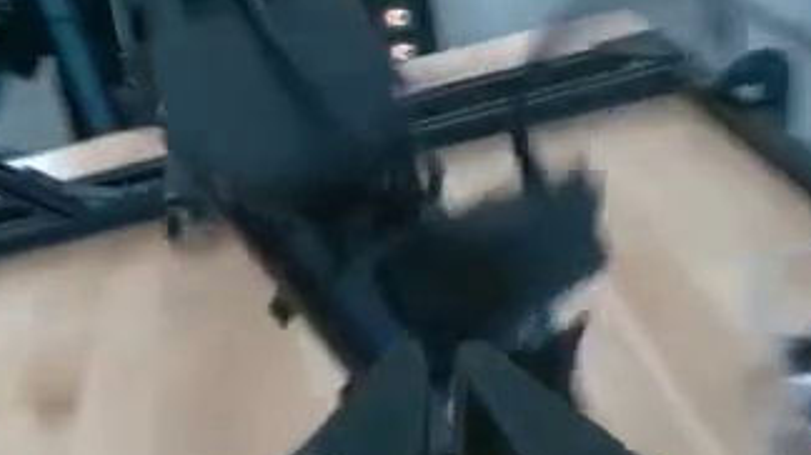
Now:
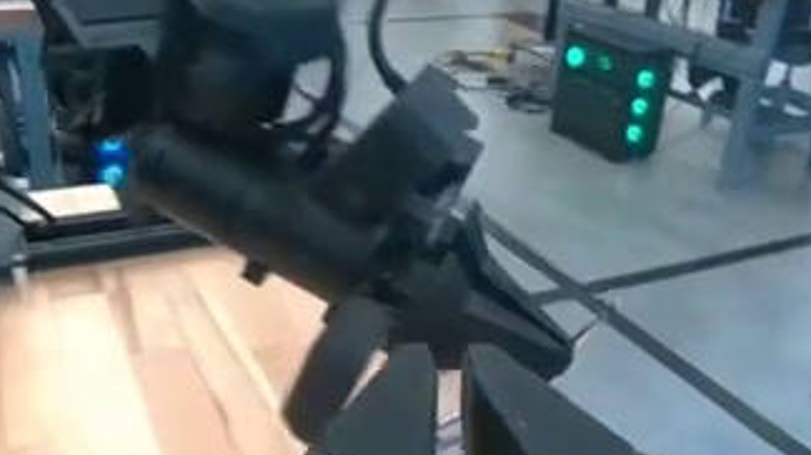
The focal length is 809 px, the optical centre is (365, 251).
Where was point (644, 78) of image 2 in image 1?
out of view
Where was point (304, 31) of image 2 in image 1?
moved
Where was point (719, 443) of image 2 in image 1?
out of view
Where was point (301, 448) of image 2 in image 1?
[675, 408]
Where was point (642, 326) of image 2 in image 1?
out of view
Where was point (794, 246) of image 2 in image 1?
out of view
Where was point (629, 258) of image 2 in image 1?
out of view
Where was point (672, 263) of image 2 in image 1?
out of view
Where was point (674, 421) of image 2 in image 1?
out of view
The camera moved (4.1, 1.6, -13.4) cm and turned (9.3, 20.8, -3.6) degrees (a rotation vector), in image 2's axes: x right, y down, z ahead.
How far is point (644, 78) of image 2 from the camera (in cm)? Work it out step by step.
Match in image 1: out of view, so can't triangulate
Depth by eye ≈ 324.7 cm
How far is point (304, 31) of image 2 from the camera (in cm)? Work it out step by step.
Match in image 1: it moved, so can't triangulate
Depth by eye ≈ 31.1 cm
